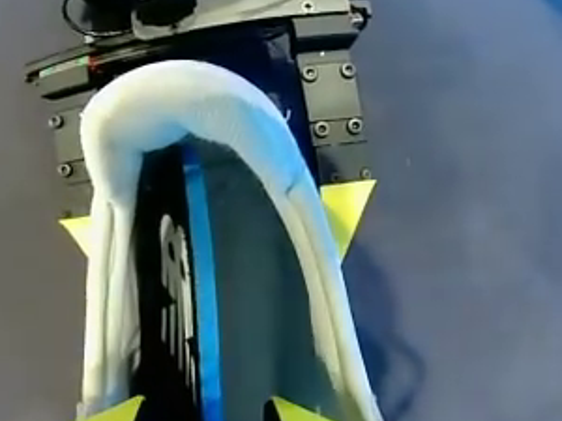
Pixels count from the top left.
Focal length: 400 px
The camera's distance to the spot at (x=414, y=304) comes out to 188 mm.
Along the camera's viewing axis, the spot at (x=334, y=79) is 133 mm out.
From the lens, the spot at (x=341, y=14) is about 123 mm away.
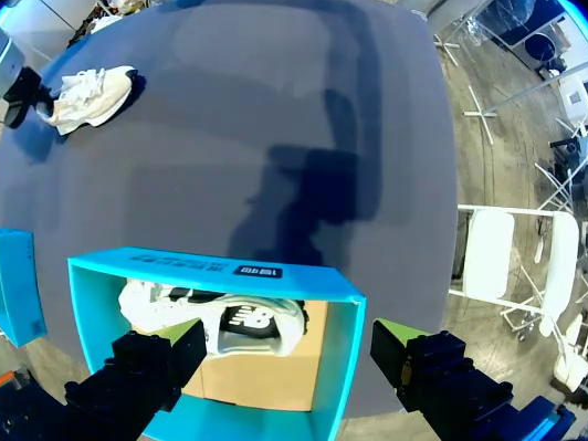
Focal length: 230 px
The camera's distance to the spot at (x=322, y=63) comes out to 352 mm.
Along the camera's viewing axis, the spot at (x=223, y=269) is 271 mm out.
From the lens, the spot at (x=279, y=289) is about 215 mm away.
